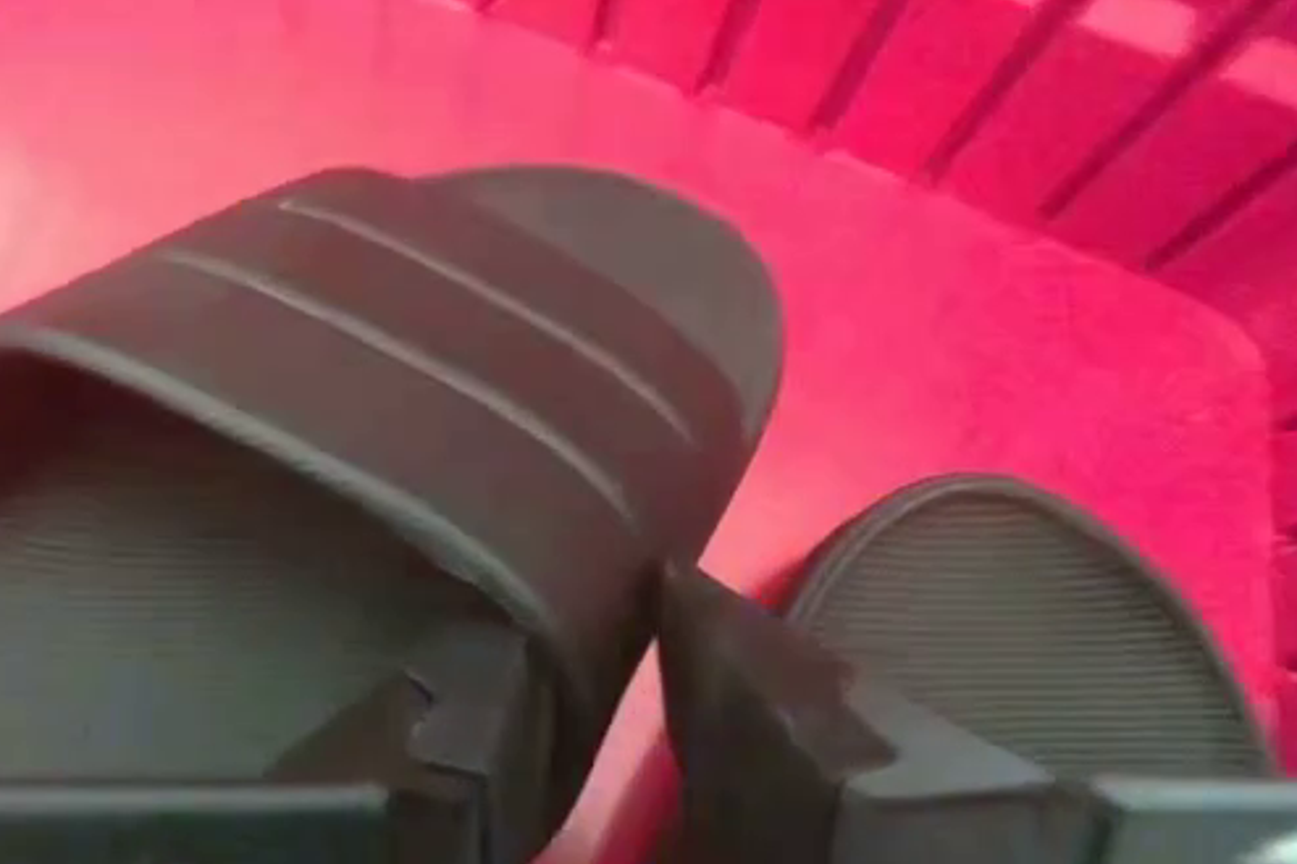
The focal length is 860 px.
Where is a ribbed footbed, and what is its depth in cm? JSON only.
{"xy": [978, 597], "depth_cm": 13.6}
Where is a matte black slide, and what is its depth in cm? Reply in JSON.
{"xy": [334, 458], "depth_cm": 9.9}
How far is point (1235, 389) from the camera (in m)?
0.22
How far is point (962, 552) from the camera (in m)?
0.14
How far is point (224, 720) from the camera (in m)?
0.11
